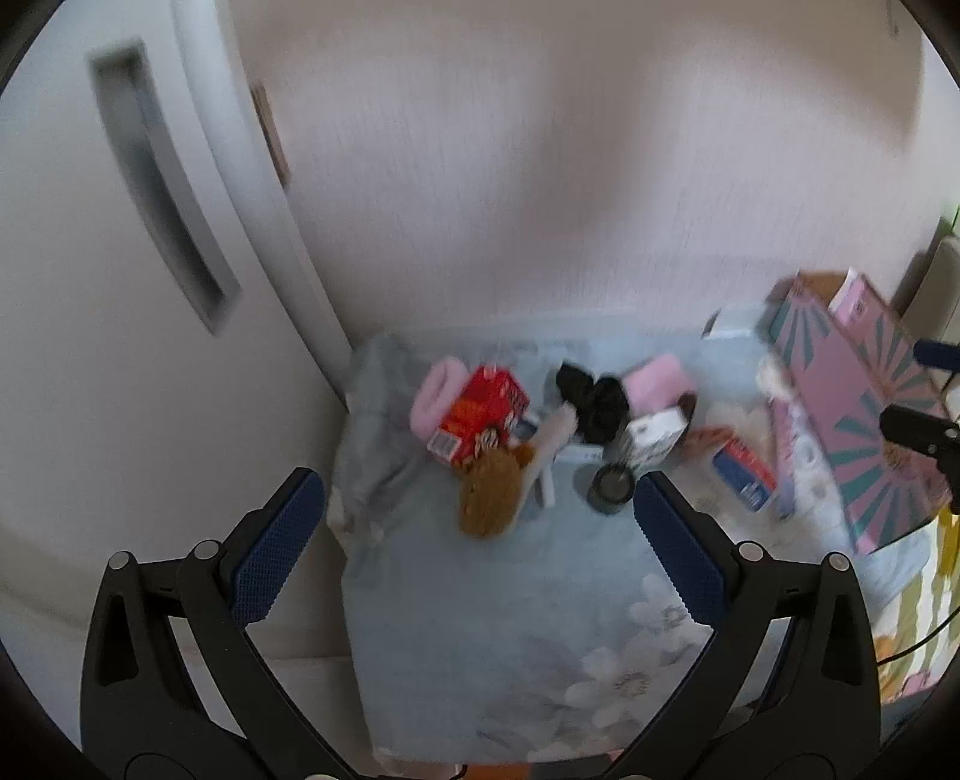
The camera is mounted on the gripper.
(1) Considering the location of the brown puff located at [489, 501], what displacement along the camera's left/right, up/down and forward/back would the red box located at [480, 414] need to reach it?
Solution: 0.3 inches right, 2.5 inches down and 1.3 inches back
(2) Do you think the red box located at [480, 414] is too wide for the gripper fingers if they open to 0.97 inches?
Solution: yes
